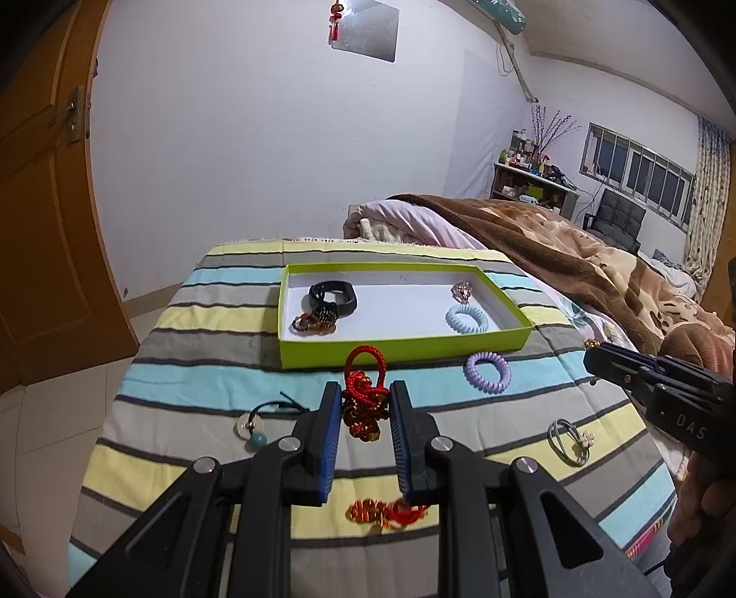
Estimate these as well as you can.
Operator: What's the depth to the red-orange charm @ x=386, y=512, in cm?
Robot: 15.0
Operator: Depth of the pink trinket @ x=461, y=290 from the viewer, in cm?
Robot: 38.6
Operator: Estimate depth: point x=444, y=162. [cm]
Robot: 167.1
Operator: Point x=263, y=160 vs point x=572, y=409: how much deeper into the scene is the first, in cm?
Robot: 83.0
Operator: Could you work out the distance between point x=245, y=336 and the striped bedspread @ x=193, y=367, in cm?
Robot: 6.6
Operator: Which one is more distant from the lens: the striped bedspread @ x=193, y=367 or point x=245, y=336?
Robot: point x=245, y=336
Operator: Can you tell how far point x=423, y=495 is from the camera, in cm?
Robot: 6.2
